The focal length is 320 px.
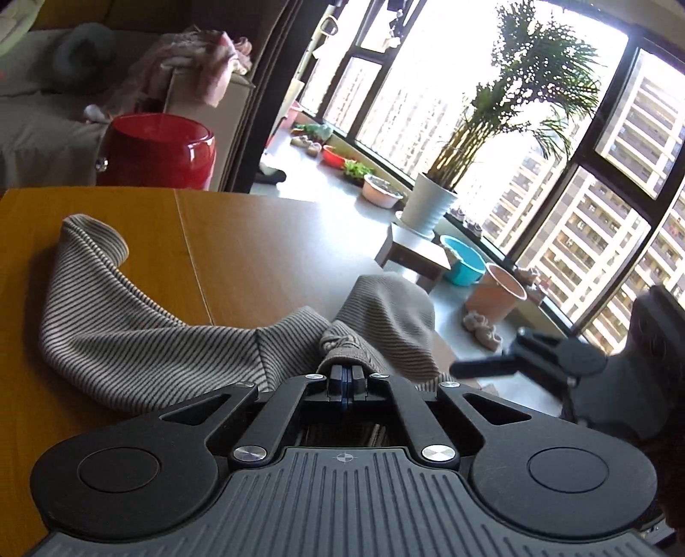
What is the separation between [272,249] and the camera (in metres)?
0.39

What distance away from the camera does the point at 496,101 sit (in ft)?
5.42

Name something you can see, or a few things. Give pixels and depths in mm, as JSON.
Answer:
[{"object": "sweater", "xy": [141, 343], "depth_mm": 185}]

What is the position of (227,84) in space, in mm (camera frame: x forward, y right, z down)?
(683, -303, -519)

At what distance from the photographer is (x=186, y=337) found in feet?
0.66

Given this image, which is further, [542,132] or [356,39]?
[356,39]

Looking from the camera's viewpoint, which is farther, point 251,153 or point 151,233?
point 251,153

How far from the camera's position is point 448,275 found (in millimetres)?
1859

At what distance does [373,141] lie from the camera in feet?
9.43

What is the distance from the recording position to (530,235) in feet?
6.13

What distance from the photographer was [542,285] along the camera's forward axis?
6.055 ft

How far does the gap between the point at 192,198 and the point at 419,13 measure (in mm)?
3187

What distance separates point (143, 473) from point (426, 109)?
2891mm

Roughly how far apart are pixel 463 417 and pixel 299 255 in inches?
13.83

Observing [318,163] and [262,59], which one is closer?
[262,59]

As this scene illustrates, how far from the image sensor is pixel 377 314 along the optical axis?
334 millimetres

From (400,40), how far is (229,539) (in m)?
3.35

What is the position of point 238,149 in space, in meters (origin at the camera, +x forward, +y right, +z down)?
(1.073, -0.389, -0.494)
